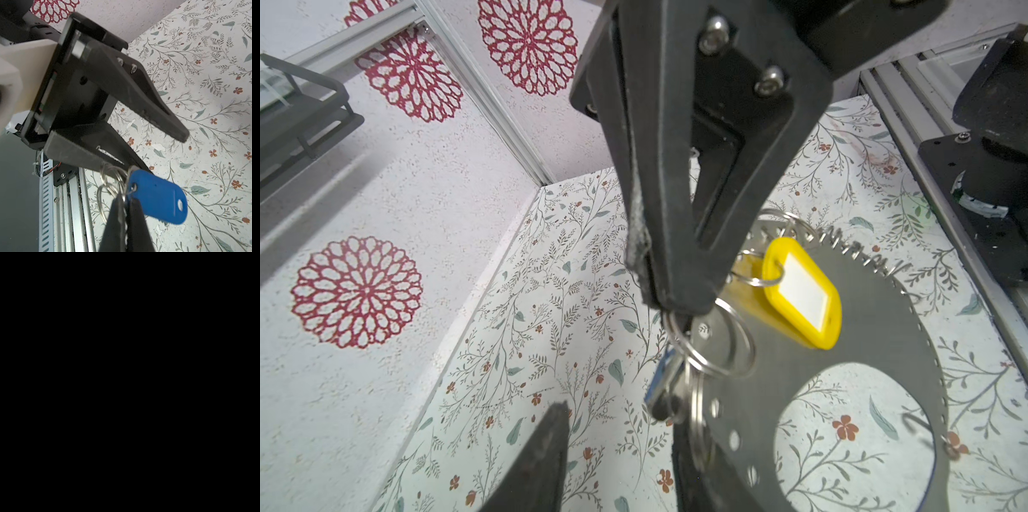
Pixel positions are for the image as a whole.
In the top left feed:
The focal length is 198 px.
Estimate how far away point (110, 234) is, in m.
0.07
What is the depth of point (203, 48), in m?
0.52
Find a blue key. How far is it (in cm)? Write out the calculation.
Position in the image: (155, 198)
Opposite edges: (149, 216), (165, 180)
Span in pixels = sqrt((165 - 149)^2 + (216 - 180)^2) = 39 px
Real span ≈ 2.3 cm
Depth = focal length * real span / span in pixels = 198 * 2.3 / 39 = 11.7 cm
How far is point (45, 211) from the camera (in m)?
0.46
